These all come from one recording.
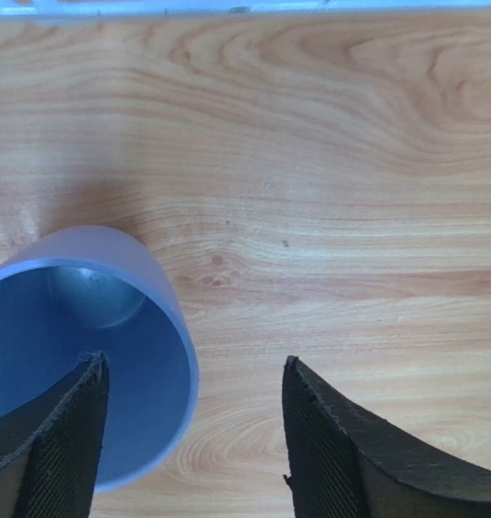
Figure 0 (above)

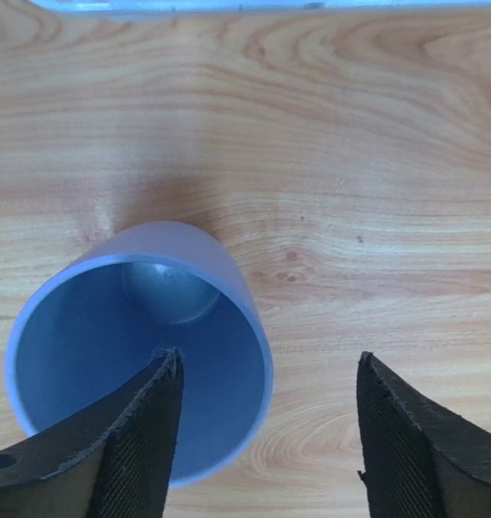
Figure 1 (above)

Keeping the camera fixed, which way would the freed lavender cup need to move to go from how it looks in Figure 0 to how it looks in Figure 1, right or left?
right
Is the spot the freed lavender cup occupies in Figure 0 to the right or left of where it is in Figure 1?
left
